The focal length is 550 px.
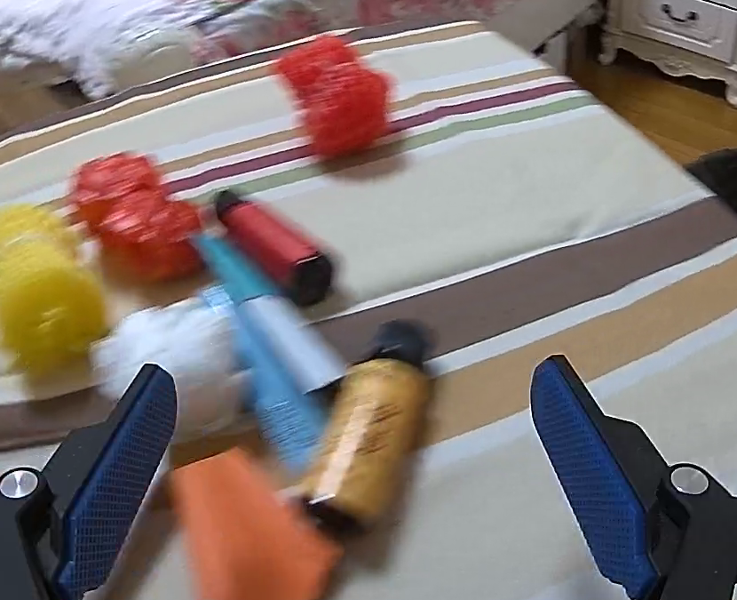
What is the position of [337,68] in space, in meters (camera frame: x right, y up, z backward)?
(-0.015, 0.115, -0.255)

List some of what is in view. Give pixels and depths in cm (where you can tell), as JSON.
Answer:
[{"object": "orange scrap", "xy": [257, 540], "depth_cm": 14.2}, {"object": "gold bottle", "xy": [372, 433], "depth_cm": 15.4}, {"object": "yellow mesh ball", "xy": [43, 295]}, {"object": "white wad", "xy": [177, 357], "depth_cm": 16.0}, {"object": "striped cloth", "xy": [523, 211], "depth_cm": 24.0}, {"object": "red cylinder", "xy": [274, 246], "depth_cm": 20.9}]

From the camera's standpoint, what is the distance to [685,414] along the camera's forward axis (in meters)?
0.165

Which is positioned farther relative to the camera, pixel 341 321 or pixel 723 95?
pixel 723 95

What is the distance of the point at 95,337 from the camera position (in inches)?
8.06

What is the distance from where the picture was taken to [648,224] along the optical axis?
0.226 m

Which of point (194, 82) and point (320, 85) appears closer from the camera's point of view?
point (320, 85)

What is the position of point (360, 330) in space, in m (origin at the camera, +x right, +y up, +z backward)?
(-0.003, -0.011, -0.206)

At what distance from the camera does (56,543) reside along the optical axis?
0.066m

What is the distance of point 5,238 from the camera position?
19.3 centimetres

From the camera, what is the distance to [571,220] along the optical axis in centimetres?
23.2

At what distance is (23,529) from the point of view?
0.064m

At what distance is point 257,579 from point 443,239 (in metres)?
0.156

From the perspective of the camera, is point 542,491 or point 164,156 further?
point 164,156

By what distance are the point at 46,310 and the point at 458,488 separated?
0.523 feet

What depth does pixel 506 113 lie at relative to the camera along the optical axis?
0.963 feet

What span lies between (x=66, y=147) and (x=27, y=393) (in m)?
0.208

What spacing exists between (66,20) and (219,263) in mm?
571
